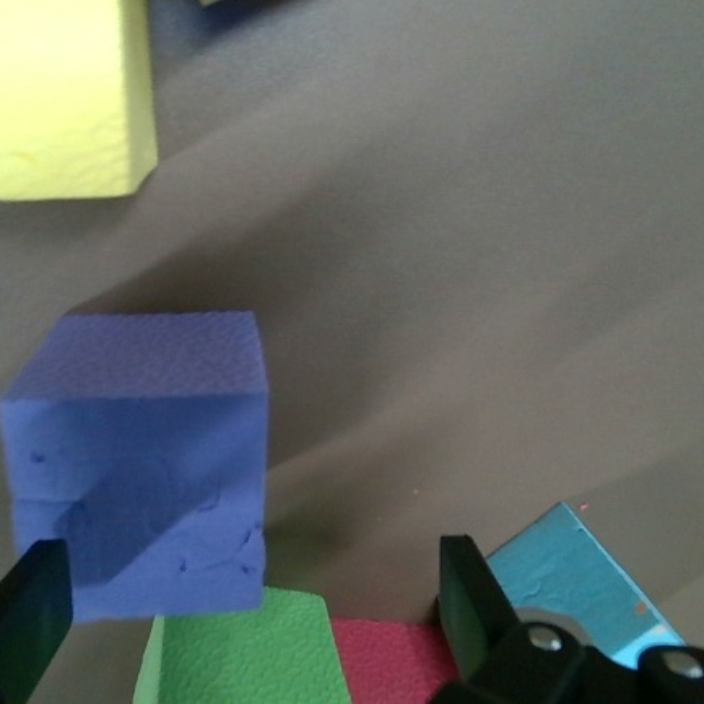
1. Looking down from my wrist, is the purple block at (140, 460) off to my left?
yes
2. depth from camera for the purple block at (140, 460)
It's roughly 142mm from the lens.
